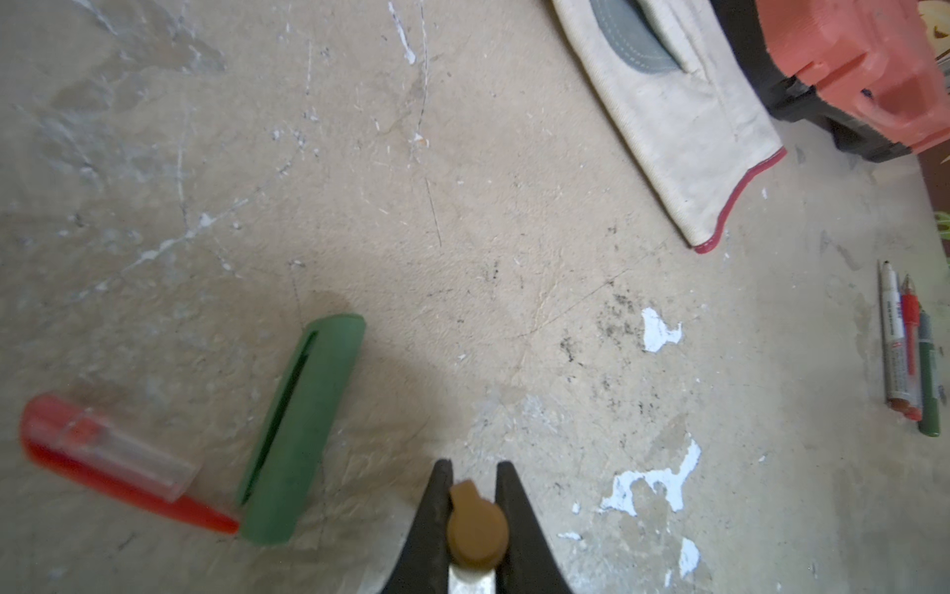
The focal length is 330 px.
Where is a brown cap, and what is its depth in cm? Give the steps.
Location: (478, 533)
Endpoints: (447, 523), (509, 529)
Size in pixels = √((509 - 447)² + (529 - 523)²) = 62 px
Actual size ≈ 1.3 cm
Depth = focal length × actual size / size in pixels = 330 × 1.3 / 62 = 6.9 cm
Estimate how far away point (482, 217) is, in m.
0.14
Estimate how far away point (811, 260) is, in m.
0.26
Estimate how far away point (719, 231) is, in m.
0.19
